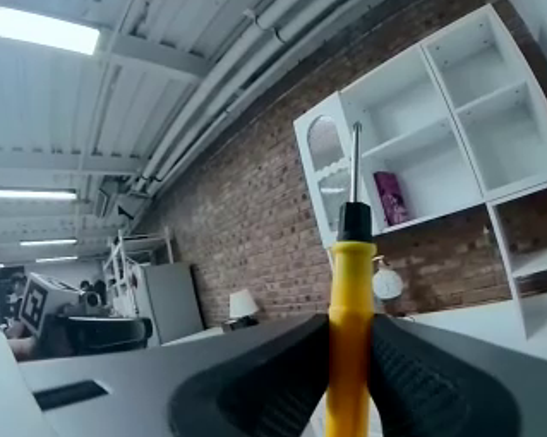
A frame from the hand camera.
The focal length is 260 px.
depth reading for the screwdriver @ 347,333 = 10.2 centimeters
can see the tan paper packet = NO
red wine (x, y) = no red wine in view
